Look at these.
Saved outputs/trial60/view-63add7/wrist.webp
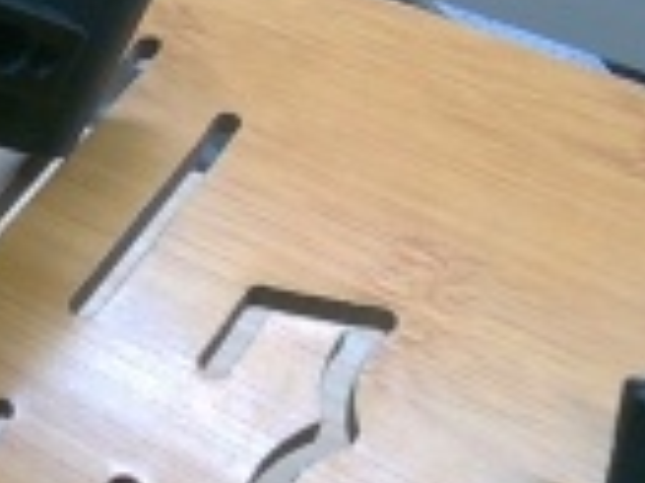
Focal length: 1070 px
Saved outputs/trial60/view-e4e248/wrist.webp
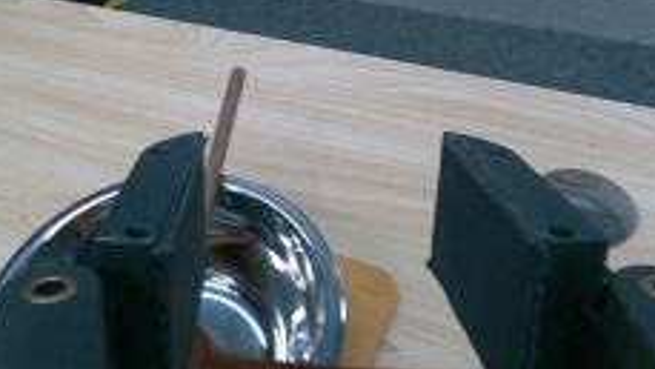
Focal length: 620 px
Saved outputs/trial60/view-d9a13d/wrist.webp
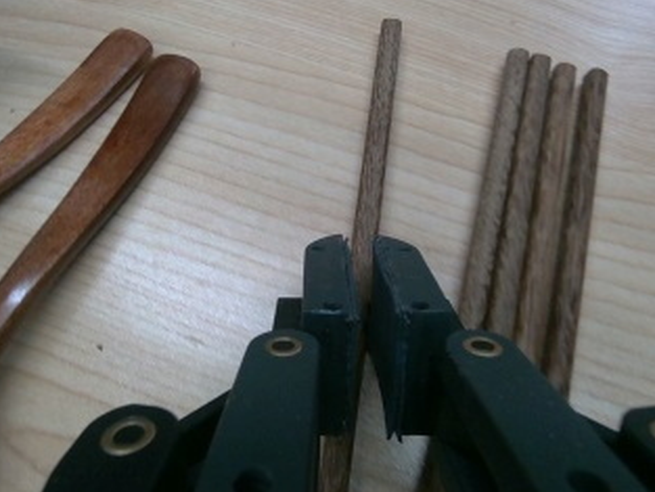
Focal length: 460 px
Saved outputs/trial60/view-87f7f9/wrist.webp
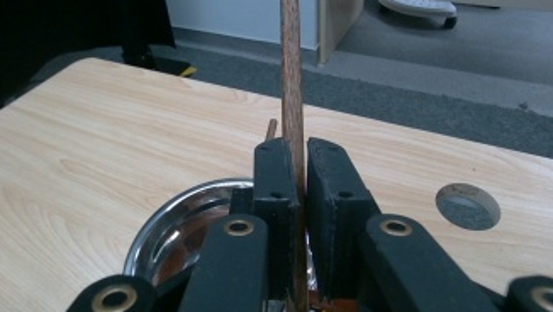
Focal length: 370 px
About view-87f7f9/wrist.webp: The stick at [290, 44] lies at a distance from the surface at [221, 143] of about 11 in.
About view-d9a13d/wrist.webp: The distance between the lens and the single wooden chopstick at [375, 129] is 5 in.
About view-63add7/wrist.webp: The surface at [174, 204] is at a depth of 4 in.
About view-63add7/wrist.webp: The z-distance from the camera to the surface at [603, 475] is 4 in.
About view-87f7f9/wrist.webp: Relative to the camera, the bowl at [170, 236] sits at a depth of 11 in.
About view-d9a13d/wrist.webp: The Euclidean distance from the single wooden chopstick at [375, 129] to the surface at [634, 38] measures 4 in.
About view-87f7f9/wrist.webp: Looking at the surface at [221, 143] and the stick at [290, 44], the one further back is the surface at [221, 143].
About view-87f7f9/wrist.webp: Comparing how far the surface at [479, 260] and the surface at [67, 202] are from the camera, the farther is the surface at [67, 202].
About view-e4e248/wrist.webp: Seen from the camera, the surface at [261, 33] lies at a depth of 56 in.
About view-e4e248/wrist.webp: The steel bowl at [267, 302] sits 10 in from the camera.
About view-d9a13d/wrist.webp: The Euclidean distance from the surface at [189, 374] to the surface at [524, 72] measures 5 in.
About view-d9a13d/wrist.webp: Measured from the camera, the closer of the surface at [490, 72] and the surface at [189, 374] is the surface at [189, 374].
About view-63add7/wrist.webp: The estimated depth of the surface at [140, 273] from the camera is 4 in.
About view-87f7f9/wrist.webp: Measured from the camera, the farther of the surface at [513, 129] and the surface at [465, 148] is the surface at [513, 129].
